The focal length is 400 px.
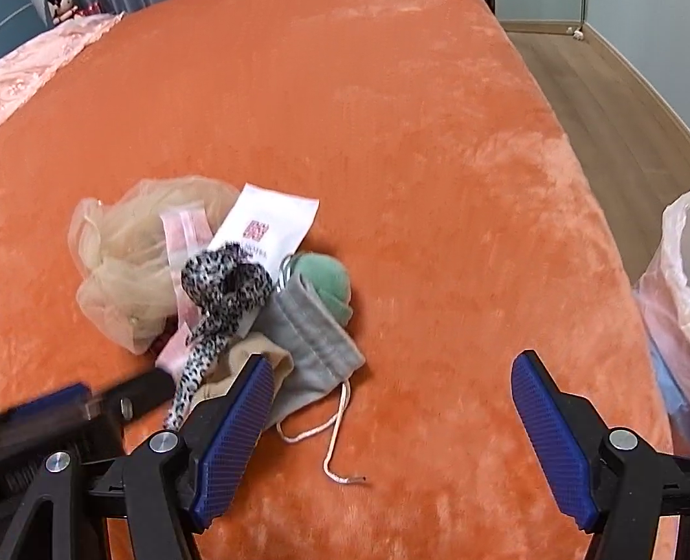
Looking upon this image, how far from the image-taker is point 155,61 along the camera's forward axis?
2.336 ft

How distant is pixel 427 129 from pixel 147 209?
0.272 m

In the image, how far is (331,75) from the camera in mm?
485

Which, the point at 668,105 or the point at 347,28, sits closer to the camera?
the point at 347,28

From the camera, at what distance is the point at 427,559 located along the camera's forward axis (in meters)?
0.172

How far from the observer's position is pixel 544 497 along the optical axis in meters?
0.176

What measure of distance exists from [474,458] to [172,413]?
16.9 cm

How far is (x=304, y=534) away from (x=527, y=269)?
0.226 m

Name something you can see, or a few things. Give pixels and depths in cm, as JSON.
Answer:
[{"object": "orange bed", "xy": [391, 116], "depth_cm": 40.3}, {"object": "white packet", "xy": [271, 229], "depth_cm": 28.1}]

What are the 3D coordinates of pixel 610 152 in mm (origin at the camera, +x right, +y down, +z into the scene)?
(786, -378, 971)

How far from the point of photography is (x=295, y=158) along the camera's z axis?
1.274ft

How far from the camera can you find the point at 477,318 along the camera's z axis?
249 millimetres

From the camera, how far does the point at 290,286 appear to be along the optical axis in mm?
236

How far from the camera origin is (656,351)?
217 mm

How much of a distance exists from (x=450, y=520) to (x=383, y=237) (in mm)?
205

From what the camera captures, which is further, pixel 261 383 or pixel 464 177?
pixel 464 177

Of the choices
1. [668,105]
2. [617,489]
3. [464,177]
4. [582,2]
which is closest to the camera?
[617,489]

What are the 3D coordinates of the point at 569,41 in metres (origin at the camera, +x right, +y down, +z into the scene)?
(1.045, -1.141, 1.446)
